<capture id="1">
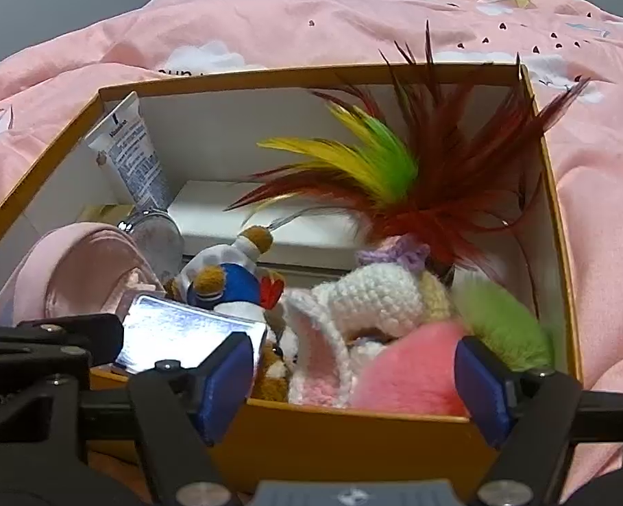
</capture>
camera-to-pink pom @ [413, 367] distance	18.1 centimetres
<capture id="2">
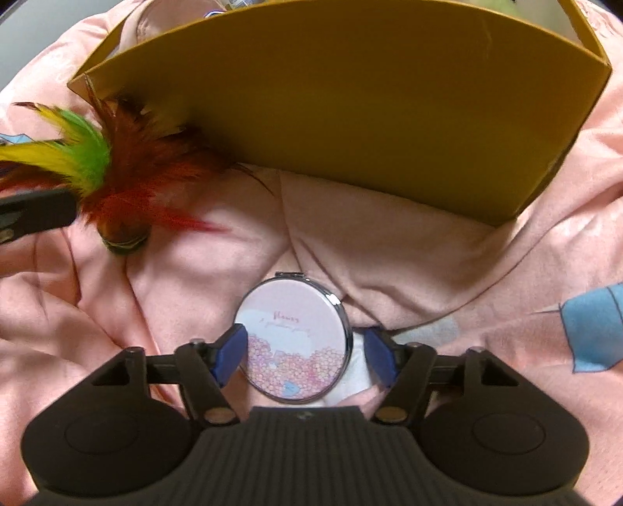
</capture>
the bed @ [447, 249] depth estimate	12.9 centimetres
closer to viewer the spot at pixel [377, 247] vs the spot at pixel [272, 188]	the spot at pixel [377, 247]
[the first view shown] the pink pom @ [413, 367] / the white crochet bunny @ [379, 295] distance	4.2 centimetres
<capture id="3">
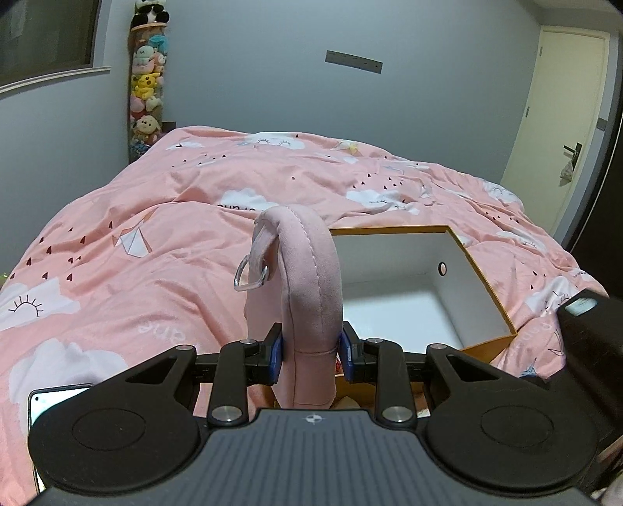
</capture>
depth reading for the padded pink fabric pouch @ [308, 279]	11.7 centimetres
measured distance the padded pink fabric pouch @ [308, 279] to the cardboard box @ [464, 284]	37.1 centimetres
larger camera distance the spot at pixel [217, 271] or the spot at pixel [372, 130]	the spot at pixel [372, 130]
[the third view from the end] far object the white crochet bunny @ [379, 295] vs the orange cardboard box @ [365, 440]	the white crochet bunny
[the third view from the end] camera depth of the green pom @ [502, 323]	17.5 centimetres
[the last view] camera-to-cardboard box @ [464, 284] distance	40.3 centimetres
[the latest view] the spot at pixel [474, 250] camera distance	59.1 centimetres
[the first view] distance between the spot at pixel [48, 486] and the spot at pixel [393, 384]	13.9 centimetres
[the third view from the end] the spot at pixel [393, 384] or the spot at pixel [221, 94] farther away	the spot at pixel [221, 94]
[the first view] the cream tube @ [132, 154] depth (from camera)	33.8 centimetres
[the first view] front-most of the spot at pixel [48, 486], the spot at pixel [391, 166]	the spot at pixel [48, 486]
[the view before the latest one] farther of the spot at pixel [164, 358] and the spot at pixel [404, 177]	the spot at pixel [404, 177]
